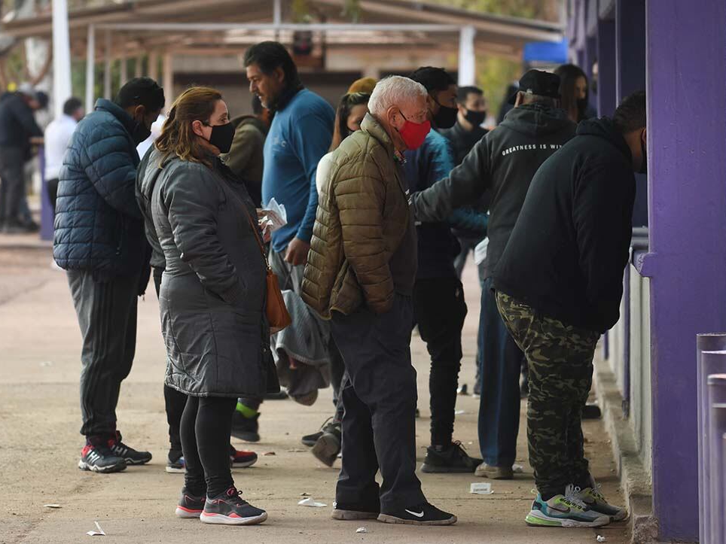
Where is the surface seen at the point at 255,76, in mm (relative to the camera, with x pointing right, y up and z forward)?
(-547, 999, 14518)

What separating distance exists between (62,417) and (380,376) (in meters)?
6.09

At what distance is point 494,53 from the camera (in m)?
48.1

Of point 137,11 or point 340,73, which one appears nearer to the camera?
point 137,11

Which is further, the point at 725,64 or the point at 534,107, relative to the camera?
the point at 534,107

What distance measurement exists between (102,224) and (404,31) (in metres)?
30.0

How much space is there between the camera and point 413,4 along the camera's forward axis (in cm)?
4009

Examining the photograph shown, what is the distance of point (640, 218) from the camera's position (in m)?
15.8

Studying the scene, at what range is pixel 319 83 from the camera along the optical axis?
57535 mm

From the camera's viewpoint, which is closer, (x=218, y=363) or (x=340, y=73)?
(x=218, y=363)

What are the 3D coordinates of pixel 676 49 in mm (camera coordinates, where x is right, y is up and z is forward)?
(1136, 808, 10308)

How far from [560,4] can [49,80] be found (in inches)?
810

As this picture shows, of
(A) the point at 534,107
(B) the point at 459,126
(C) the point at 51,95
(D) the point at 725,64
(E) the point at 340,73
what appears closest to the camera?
(D) the point at 725,64

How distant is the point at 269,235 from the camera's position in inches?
523

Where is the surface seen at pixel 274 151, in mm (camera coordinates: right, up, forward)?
(-453, 618, 14588)

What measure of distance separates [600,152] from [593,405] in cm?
662

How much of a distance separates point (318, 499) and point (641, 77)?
4139 mm

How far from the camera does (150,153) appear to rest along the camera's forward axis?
12.1 meters

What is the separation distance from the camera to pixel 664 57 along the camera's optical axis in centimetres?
1033

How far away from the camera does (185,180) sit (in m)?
11.4

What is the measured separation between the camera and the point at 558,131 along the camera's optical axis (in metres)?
12.9

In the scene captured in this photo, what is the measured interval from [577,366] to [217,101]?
1.88 m

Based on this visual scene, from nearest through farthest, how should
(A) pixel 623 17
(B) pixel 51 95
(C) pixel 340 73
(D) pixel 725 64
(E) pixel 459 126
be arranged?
(D) pixel 725 64, (A) pixel 623 17, (E) pixel 459 126, (C) pixel 340 73, (B) pixel 51 95
